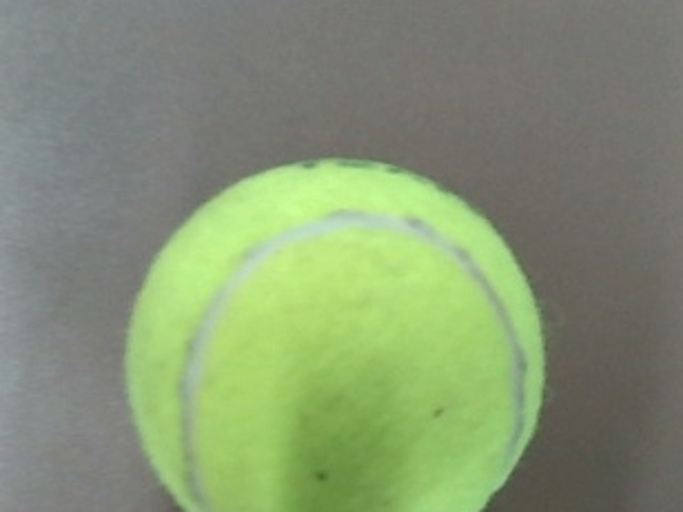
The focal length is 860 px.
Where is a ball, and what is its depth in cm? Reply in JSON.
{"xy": [333, 355], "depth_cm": 11.7}
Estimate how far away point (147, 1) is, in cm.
15.5
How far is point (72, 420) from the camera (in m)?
0.161
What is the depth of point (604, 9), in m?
0.164
